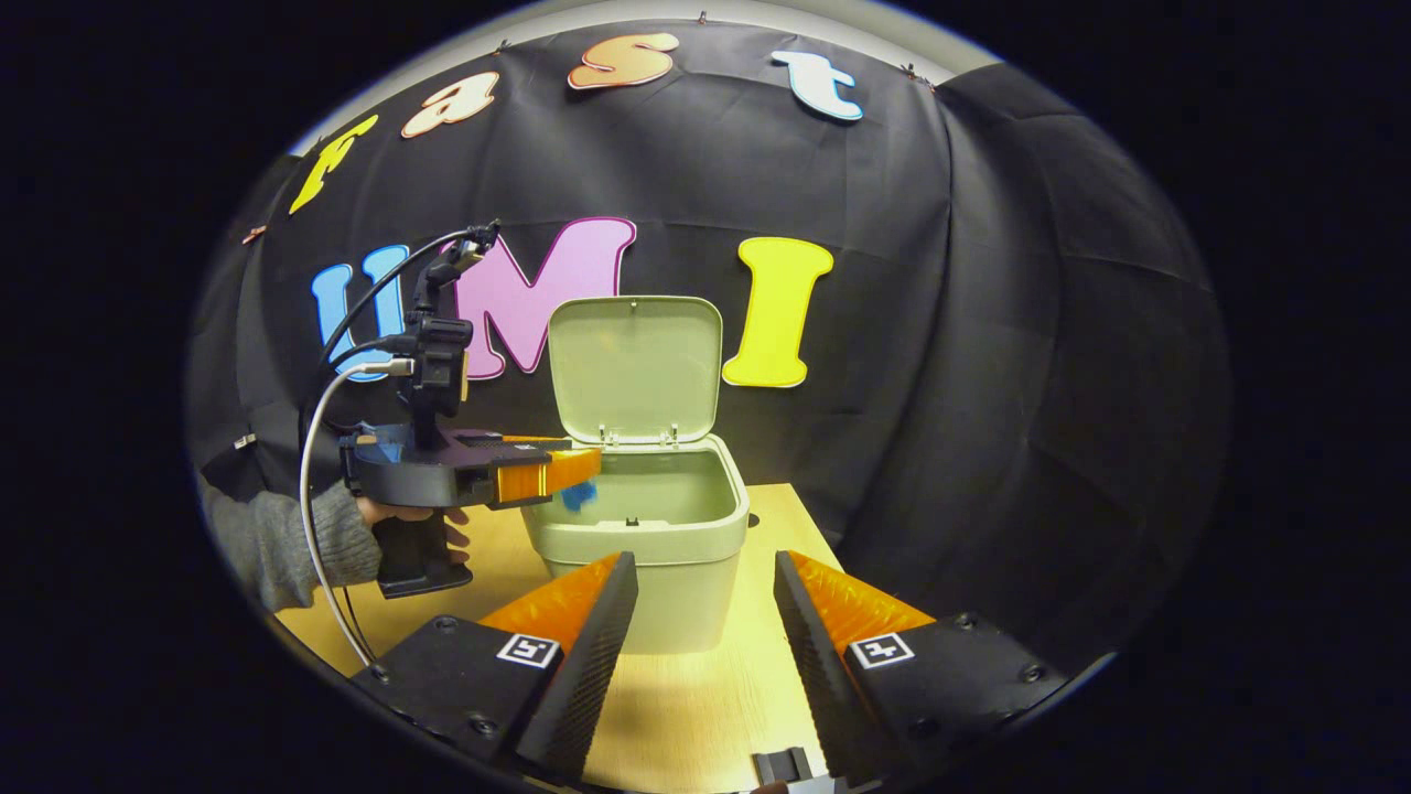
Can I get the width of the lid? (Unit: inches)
7.7 inches

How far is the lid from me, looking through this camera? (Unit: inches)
15.0 inches

